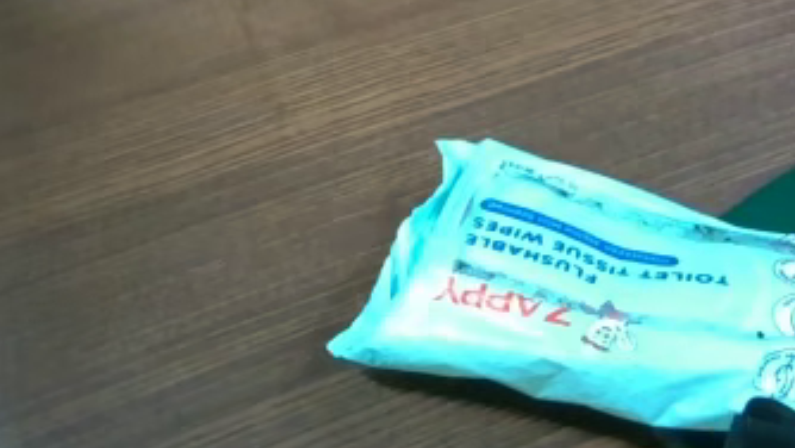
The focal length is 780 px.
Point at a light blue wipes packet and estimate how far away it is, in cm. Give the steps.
Pixel: (567, 289)
Opposite edges: (619, 416), (664, 201)
Apparent span = √((664 − 619)² + (416 − 201)²) = 220 px
Actual span ≈ 5.6 cm
Distance from the camera = focal length × actual span / apparent span = 780 × 5.6 / 220 = 19.9 cm
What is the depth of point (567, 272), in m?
0.18
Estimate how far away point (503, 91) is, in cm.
27.4
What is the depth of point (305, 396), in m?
0.21
